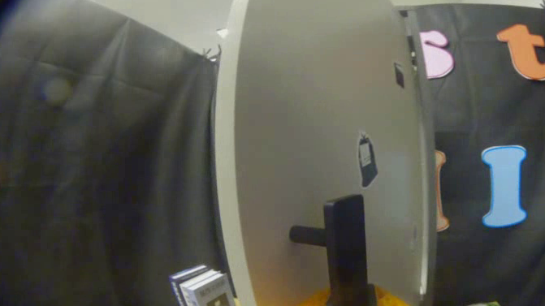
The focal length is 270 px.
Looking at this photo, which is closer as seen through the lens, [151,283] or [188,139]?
[151,283]

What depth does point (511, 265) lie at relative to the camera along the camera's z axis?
54.7 centimetres

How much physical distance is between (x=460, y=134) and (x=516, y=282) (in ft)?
2.199

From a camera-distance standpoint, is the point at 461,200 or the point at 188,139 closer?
the point at 461,200

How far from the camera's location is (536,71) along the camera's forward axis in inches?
20.04

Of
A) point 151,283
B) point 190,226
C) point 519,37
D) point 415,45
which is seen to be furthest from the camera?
point 190,226

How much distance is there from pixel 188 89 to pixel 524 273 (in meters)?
1.607

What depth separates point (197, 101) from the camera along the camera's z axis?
1.195 m

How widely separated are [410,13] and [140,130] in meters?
0.951

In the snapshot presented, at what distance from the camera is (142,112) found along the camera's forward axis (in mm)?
948

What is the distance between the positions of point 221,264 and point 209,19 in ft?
6.985

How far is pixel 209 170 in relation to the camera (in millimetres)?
1180

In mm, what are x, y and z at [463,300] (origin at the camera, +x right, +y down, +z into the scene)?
(651, 623, 634)

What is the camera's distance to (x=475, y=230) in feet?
2.089

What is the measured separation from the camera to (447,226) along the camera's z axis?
69.2cm

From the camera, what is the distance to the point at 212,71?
1.278 meters

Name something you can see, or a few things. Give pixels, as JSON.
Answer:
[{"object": "small dark tag", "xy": [366, 161]}, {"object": "shoe cabinet door", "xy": [320, 147]}]

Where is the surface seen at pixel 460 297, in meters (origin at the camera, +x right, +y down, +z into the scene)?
(0.636, 0.604, 0.642)
